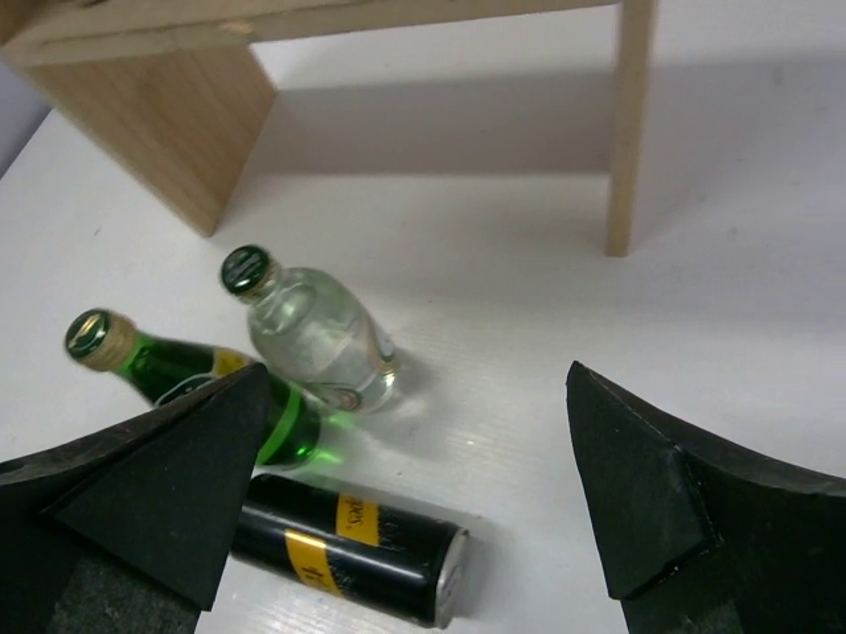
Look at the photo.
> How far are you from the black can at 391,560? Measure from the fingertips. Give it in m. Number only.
0.178
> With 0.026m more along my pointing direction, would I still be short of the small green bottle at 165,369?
Yes.
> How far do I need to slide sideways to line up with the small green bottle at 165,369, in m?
left: 0.130
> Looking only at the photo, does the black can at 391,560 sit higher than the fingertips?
No.
